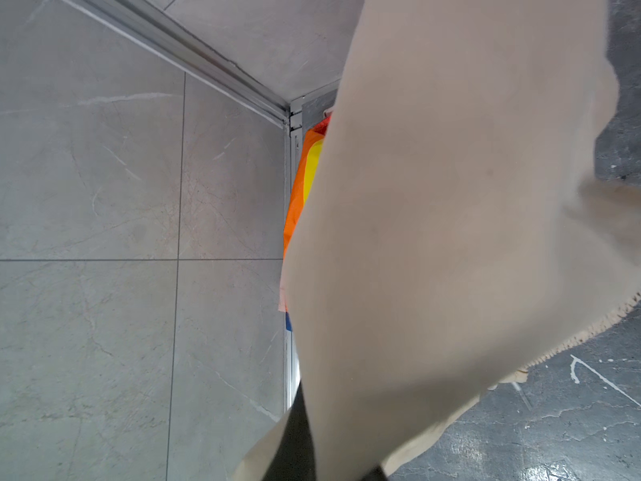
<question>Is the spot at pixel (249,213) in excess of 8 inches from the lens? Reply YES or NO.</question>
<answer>YES</answer>
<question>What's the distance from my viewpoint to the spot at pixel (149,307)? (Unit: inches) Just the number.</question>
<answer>14.0</answer>
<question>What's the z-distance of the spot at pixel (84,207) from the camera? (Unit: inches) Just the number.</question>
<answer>12.0</answer>
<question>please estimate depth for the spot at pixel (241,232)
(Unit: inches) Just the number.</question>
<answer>18.7</answer>
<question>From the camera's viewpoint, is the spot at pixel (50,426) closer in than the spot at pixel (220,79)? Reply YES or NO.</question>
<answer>YES</answer>
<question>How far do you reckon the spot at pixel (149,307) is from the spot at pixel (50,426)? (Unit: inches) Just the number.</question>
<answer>5.0</answer>
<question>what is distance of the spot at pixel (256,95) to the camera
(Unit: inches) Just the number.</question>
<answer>19.1</answer>
